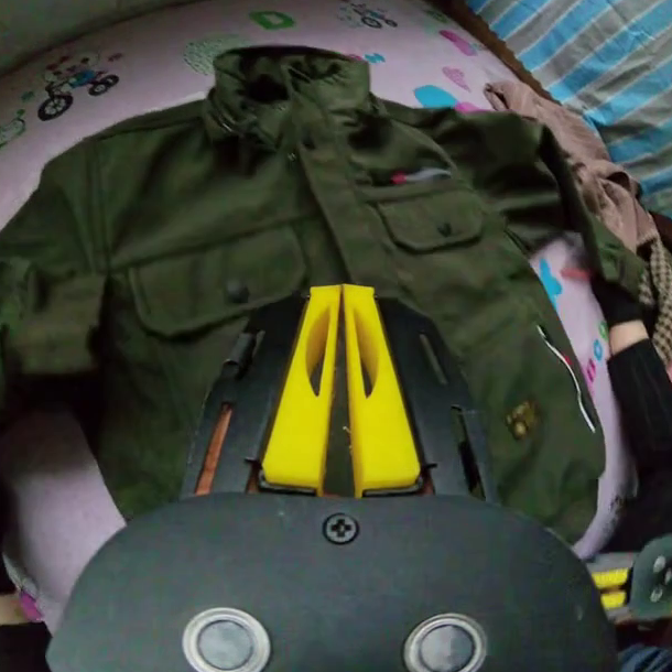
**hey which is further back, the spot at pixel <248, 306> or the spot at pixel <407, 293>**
The spot at pixel <407, 293>.

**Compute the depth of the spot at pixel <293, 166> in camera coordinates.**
Approximately 29.3 cm.

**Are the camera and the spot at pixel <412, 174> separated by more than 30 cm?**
Yes.

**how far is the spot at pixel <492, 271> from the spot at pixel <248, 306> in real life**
Approximately 30.1 cm.

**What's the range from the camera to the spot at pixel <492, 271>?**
Approximately 36.3 cm.

